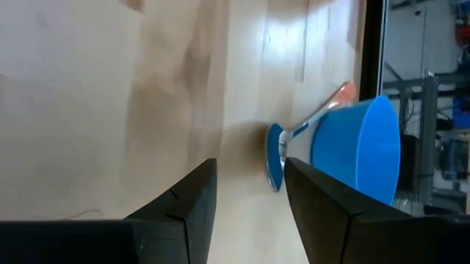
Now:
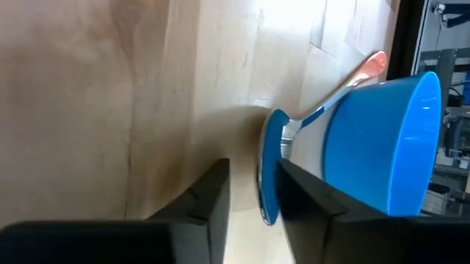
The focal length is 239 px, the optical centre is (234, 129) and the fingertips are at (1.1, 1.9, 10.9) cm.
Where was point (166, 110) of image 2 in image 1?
[208, 124]
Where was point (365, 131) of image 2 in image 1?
[339, 139]
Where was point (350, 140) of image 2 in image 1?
[329, 146]
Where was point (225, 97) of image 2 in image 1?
[242, 114]
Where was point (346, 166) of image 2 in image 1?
[329, 164]
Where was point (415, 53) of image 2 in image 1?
[377, 83]
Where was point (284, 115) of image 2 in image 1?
[280, 127]
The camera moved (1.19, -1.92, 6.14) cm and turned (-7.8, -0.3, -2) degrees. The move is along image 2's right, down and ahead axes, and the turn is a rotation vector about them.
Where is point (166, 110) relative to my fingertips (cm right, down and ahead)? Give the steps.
Same point in image 1: (208, 124)
Lens distortion: small
Without the rotation = (208, 124) rotated by (7.8, 0.3, 2) degrees = (210, 90)
Parallax in x = 210 - 166 = 44 px
Pixels from centre = 210 - 234 = -24 px
Depth = (focal length · move right - pixels from centre · move ahead) / parallax = (239 · 1.19 - (-24) · 6.14) / 44 = (284.41 - (-147.36)) / 44 = 431.77 / 44 = 9.8 cm
Right of the camera = (x - centre x) · depth / focal length = (166 - 234) · 9.8 / 239 = -2.8 cm
Down from the camera = (y - centre y) · depth / focal length = (110 - 129) · 9.8 / 239 = -0.8 cm
From the fingertips = (right, down, depth) - fingertips = (-2.8, -0.8, 9.8) - (1.1, 1.9, 10.9) = (-3.9, -2.7, -1.1) cm
If I closed now, would that point be between the fingertips? no
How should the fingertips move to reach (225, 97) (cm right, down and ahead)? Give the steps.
Same point in image 1: (242, 114)
Lens distortion: small
Without the rotation = (242, 114) rotated by (7.8, 0.3, 2) degrees = (245, 81)
Parallax in x = 245 - 225 = 20 px
Pixels from centre = 245 - 234 = 11 px
Depth = (focal length · move right - pixels from centre · move ahead) / parallax = (239 · 1.19 - 11 · 6.14) / 20 = (284.41 - 67.54) / 20 = 216.87 / 20 = 10.8 cm
Right of the camera = (x - centre x) · depth / focal length = (225 - 234) · 10.8 / 239 = -0.4 cm
Down from the camera = (y - centre y) · depth / focal length = (97 - 129) · 10.8 / 239 = -1.4 cm
From the fingertips = (right, down, depth) - fingertips = (-0.4, -1.4, 10.8) - (1.1, 1.9, 10.9) = (-1.5, -3.3, -0.1) cm
If I closed now, would that point be between the fingertips? no
